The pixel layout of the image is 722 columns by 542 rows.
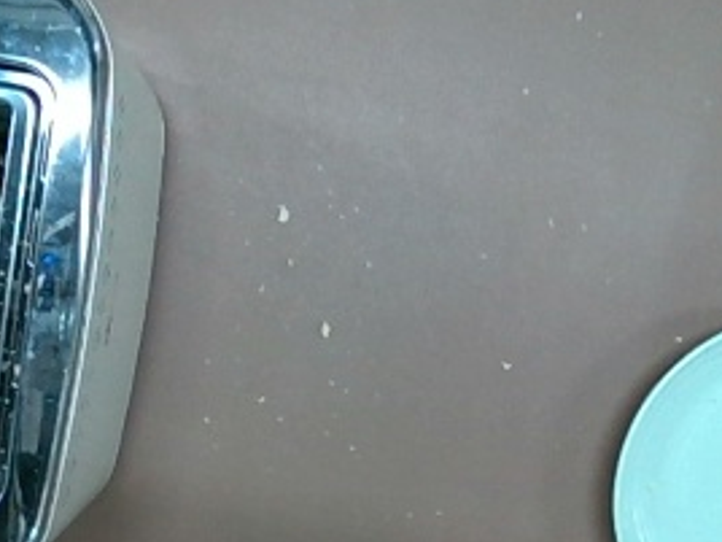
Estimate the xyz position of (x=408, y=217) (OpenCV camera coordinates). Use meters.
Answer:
(0.025, -0.027, 0.574)

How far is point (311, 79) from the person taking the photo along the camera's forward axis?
1.879ft

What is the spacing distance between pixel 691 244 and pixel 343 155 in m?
0.195

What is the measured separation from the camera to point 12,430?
1.243 ft

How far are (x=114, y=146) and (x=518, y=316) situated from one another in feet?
0.850

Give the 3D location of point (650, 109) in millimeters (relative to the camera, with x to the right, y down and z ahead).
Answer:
(154, -84, 585)

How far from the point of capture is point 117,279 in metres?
0.445

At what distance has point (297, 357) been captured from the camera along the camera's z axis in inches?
22.38

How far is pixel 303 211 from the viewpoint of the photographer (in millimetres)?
571

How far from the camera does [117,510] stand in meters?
0.560

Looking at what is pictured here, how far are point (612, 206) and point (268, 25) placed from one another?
208mm

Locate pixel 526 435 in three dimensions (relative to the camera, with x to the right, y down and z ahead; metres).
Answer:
(0.091, 0.091, 0.576)

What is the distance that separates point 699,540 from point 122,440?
32.3 cm

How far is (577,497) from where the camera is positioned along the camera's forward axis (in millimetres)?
577

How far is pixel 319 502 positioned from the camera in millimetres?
567

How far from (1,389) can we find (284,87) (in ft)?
0.837

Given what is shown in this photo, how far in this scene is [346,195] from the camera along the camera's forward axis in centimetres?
57.2

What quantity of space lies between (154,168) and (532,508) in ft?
0.897
